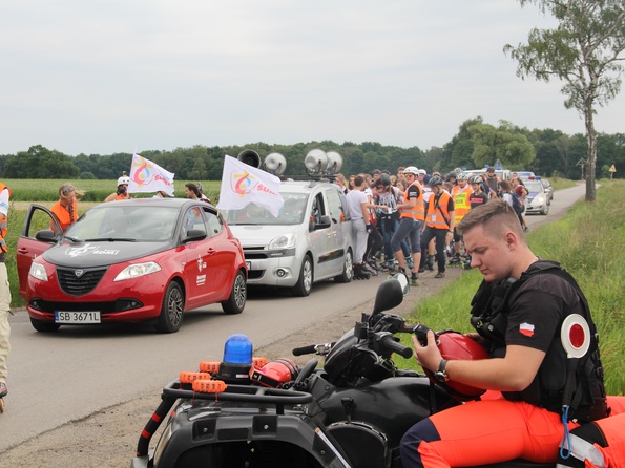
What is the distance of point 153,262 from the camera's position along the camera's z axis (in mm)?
11036

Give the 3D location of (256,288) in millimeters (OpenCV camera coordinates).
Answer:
(-1031, 1002, 16631)

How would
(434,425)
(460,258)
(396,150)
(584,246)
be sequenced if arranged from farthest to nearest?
1. (396,150)
2. (460,258)
3. (584,246)
4. (434,425)

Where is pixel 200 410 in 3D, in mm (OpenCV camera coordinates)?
(-416, 656, 3324)

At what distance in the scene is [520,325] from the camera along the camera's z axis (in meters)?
3.23

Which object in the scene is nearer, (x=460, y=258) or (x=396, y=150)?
(x=460, y=258)

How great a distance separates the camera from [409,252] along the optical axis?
20.5m

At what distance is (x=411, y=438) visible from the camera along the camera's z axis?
314 centimetres

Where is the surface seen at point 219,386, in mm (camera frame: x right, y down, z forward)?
(-341, 557, 3274)

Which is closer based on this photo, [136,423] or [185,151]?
[136,423]

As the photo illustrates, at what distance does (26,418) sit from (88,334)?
4.39 meters

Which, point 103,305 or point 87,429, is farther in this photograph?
point 103,305

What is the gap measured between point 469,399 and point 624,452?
1.94 ft

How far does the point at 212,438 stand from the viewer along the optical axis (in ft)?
10.5

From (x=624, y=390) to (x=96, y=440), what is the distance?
151 inches

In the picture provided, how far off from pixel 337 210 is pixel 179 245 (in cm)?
637

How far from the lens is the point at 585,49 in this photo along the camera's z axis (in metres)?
48.2

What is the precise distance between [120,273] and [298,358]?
294 centimetres

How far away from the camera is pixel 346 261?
18.1 m

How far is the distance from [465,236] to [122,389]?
5151mm

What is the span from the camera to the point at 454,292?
13428 millimetres

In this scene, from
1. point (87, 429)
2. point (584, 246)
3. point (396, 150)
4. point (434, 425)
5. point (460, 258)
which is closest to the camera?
point (434, 425)

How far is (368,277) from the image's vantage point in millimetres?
18903
